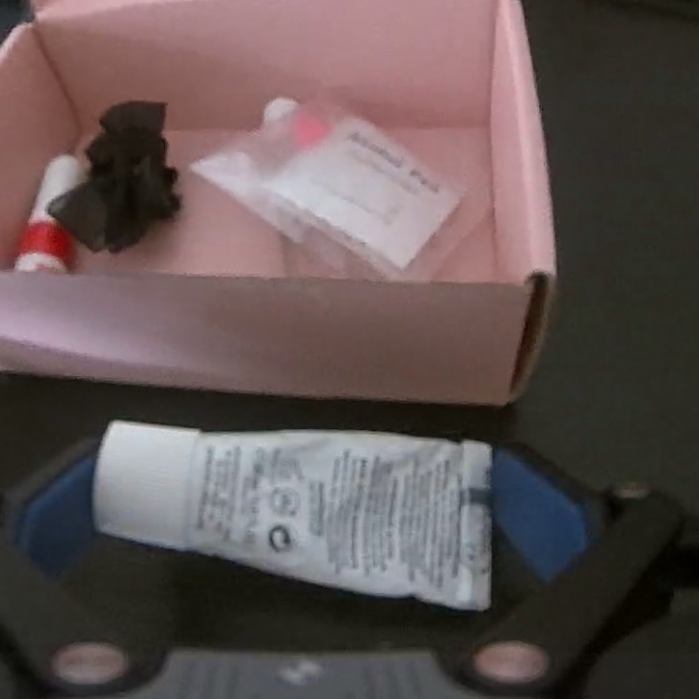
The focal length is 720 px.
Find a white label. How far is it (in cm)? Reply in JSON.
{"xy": [350, 192], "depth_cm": 20.9}
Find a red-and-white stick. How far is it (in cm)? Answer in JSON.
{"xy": [51, 226], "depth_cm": 21.8}
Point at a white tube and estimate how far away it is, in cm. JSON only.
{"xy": [297, 520], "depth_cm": 11.5}
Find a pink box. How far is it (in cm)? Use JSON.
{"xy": [234, 336], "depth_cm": 16.8}
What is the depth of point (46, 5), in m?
0.24
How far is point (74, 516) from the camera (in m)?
0.11
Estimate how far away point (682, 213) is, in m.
0.21
